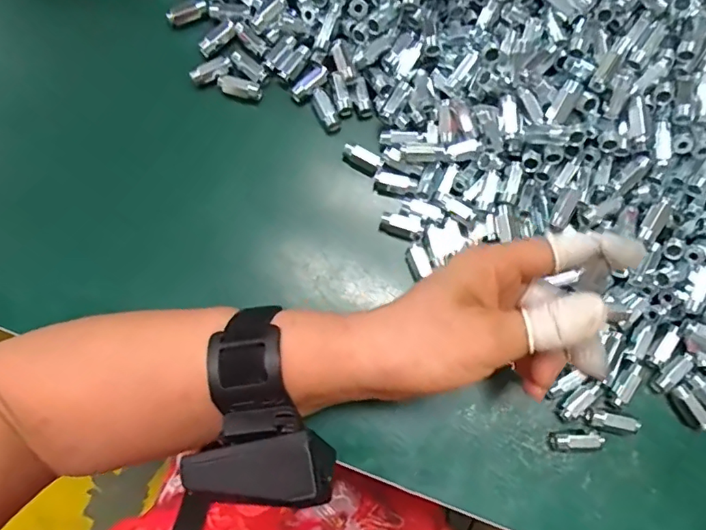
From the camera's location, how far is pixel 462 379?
0.228 m

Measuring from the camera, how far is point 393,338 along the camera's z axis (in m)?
0.232

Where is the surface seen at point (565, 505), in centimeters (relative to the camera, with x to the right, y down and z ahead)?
(12.2, 13.7, 29.2)

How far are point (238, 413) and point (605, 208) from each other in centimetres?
23.9

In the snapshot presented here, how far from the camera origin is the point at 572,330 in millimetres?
222

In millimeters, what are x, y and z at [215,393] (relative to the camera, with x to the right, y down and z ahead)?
(-64, 60, 241)

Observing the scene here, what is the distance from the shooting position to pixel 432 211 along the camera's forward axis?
0.320 meters

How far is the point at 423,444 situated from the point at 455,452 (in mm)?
19

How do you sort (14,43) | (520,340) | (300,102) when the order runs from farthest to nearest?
1. (14,43)
2. (300,102)
3. (520,340)

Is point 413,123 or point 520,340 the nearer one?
point 520,340

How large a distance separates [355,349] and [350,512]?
27.7 centimetres

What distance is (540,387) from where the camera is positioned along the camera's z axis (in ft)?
0.842

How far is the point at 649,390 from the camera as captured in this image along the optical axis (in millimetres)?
305

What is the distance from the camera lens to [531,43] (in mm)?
314

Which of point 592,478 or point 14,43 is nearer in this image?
point 592,478

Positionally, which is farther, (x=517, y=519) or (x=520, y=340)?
(x=517, y=519)

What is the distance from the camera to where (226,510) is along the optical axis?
0.422 m

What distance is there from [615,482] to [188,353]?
250 mm

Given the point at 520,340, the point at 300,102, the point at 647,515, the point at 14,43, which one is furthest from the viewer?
the point at 14,43

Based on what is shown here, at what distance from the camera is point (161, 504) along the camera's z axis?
1.493 feet

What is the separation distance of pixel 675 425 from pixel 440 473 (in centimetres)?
14.2

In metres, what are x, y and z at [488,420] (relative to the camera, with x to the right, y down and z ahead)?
(0.080, 0.091, 0.302)
